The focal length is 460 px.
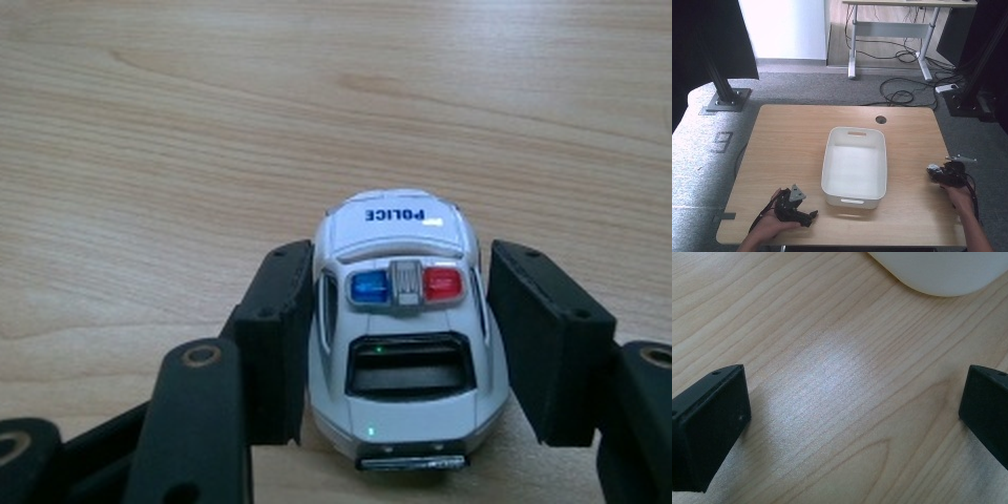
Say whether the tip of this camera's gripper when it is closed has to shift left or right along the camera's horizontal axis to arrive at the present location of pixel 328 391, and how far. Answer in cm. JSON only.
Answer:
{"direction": "left", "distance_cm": 1.7}

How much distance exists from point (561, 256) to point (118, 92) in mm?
160

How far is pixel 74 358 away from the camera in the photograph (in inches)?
4.92

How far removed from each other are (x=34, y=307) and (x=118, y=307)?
0.03m

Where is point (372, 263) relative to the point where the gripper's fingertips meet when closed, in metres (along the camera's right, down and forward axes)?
(-0.009, -0.006, -0.031)

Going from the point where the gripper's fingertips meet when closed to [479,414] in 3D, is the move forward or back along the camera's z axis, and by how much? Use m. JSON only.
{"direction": "back", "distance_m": 0.038}

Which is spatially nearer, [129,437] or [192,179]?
[129,437]

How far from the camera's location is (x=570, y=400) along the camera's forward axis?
69mm

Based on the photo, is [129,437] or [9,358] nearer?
[129,437]

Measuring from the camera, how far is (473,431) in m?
0.07

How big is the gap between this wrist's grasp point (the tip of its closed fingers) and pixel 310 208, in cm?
4.1

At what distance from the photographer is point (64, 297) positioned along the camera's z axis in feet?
0.44

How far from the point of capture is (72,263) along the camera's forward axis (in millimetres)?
138

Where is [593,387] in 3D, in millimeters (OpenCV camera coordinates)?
(40, 21, 68)

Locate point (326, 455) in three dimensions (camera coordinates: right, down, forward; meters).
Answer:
(-0.002, 0.047, 0.107)

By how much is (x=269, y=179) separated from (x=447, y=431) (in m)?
0.10

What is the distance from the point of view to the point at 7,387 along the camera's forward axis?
12.3cm

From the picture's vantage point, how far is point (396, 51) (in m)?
0.17

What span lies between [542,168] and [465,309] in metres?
0.08

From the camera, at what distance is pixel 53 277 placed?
0.14m

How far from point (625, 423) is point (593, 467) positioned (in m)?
0.05

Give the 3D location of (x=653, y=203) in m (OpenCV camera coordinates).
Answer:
(0.093, -0.014, 0.127)

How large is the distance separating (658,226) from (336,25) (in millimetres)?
131

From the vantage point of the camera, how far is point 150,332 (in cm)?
12.6

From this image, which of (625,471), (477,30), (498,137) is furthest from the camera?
(477,30)

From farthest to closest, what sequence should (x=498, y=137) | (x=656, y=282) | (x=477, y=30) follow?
(x=477, y=30), (x=498, y=137), (x=656, y=282)
